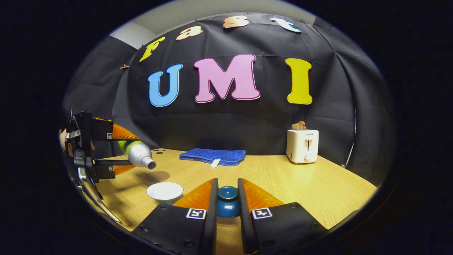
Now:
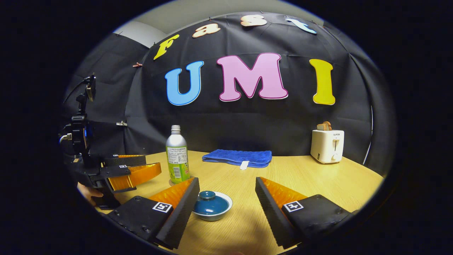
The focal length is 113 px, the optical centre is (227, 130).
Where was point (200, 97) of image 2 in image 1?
[178, 98]
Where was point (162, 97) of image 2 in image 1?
[145, 99]
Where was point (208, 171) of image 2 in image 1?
[181, 168]
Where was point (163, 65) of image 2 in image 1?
[147, 68]
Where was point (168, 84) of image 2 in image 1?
[150, 86]
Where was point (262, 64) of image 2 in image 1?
[236, 66]
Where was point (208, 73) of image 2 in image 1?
[187, 75]
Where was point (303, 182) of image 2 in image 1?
[266, 181]
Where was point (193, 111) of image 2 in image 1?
[172, 112]
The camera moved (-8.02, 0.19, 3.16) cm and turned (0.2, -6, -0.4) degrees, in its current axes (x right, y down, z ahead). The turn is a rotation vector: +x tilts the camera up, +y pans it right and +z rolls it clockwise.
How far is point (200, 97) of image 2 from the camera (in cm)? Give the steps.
In image 1: (178, 98)
Lens distortion: too large to triangulate
Depth by eye ≈ 65.8 cm
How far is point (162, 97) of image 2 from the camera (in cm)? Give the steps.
In image 1: (145, 99)
Lens distortion: too large to triangulate
Depth by eye ≈ 74.5 cm
